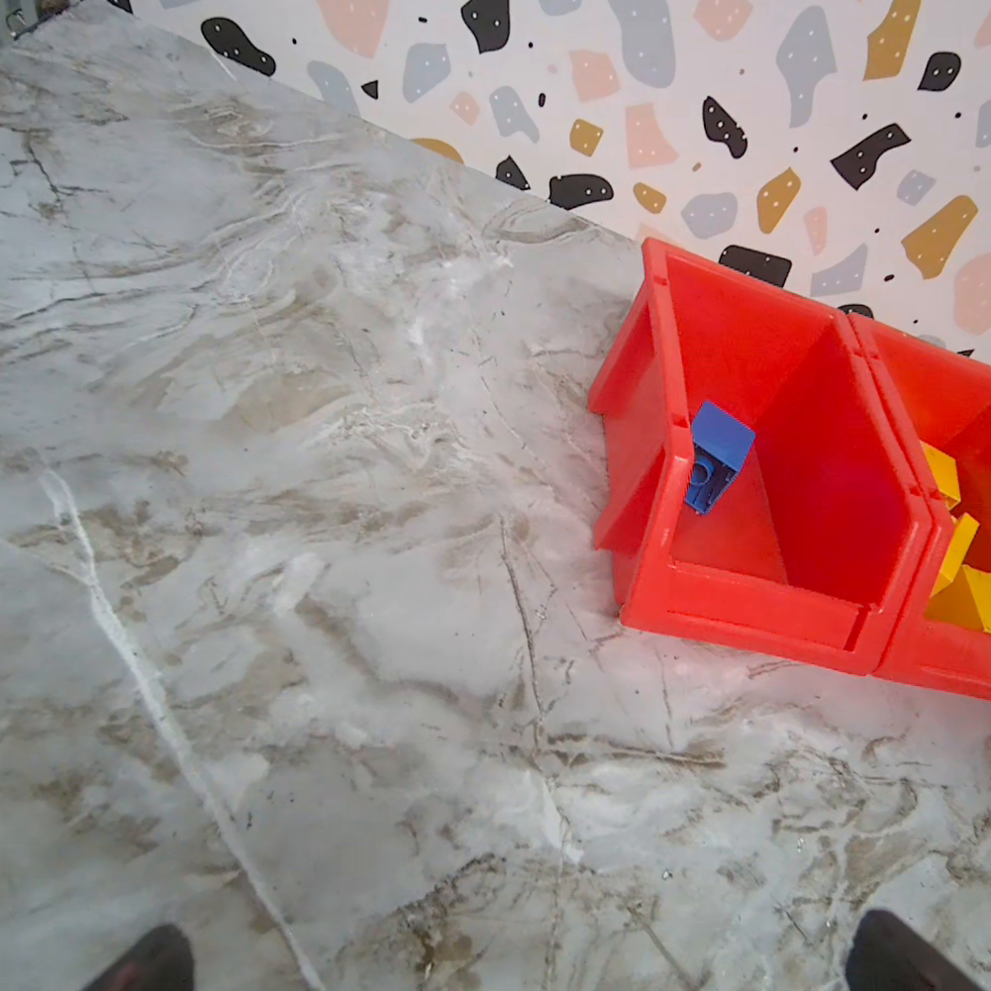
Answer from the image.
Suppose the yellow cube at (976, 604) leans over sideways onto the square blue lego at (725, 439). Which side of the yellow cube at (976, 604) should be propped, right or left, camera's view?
Left
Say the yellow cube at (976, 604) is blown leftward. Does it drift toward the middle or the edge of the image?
The middle
